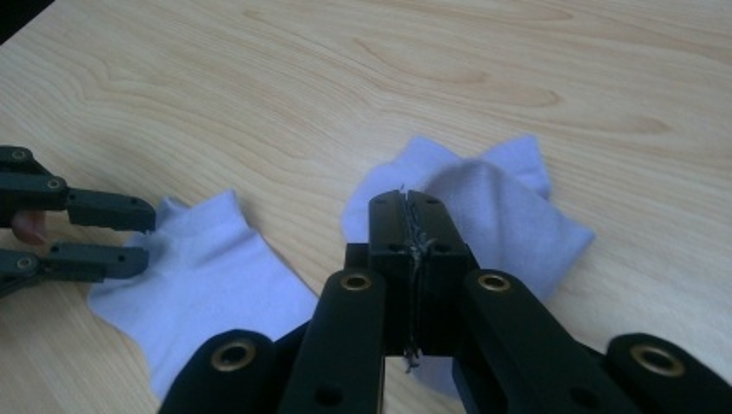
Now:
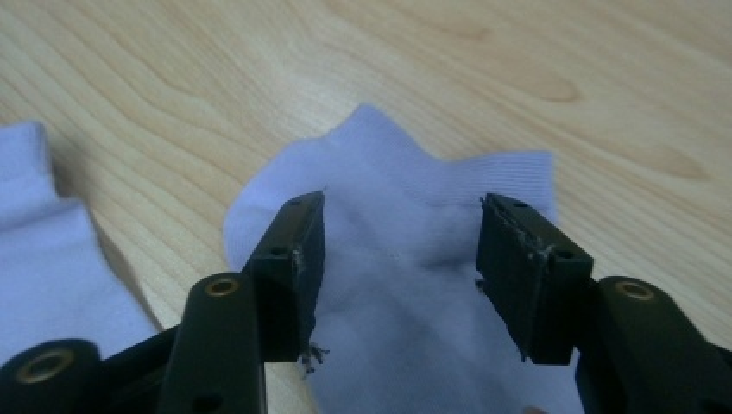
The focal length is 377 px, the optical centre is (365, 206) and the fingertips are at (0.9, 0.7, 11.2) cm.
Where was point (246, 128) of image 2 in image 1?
[341, 170]
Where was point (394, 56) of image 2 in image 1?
[426, 106]
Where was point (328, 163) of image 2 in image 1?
[397, 173]
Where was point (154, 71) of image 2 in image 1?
[282, 151]
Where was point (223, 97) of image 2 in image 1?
[325, 156]
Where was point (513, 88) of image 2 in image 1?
[511, 105]
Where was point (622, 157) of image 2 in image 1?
[600, 130]
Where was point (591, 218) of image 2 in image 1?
[584, 174]
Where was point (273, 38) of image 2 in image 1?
[348, 115]
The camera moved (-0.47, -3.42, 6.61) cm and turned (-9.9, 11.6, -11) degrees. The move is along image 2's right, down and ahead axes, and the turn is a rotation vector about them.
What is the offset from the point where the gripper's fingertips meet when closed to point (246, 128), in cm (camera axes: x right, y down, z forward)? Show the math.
Same point in image 1: (341, 170)
Lens distortion: small
Without the rotation = (341, 170) rotated by (9.9, -11.6, 11) degrees = (275, 88)
Shift in y = 88 − 128 = -40 px
Pixels from centre = 88 − 206 = -118 px
Depth = (focal length × move down − pixels from centre × move ahead) / shift = (377 × (-3.42) − (-118) × 6.61) / (-40) = (-1289.34 − (-779.98)) / (-40) = -509.36 / (-40) = 12.7 cm
Right of the camera = (x − centre x) × depth / focal length = (246 − 365) × 12.7 / 377 = -4.0 cm
Down from the camera = (y − centre y) × depth / focal length = (128 − 206) × 12.7 / 377 = -2.6 cm
Offset = (right, down, depth) − fingertips = (-4.0, -2.6, 12.7) − (0.9, 0.7, 11.2) = (-4.9, -3.3, 1.5) cm
Between the fingers? no
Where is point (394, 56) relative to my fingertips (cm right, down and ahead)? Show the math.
Same point in image 1: (426, 106)
Lens distortion: small
Without the rotation = (426, 106) rotated by (9.9, -11.6, 11) degrees = (376, 42)
Shift in x = 376 − 394 = -18 px
Pixels from centre = 376 − 365 = 11 px
Depth = (focal length × move right − pixels from centre × move ahead) / shift = (377 × (-0.47) − 11 × 6.61) / (-18) = (-177.19 − 72.71) / (-18) = -249.9 / (-18) = 13.9 cm
Right of the camera = (x − centre x) × depth / focal length = (394 − 365) × 13.9 / 377 = 1.1 cm
Down from the camera = (y − centre y) × depth / focal length = (56 − 206) × 13.9 / 377 = -5.5 cm
Offset = (right, down, depth) − fingertips = (1.1, -5.5, 13.9) − (0.9, 0.7, 11.2) = (0.2, -6.2, 2.7) cm
Between the fingers? no
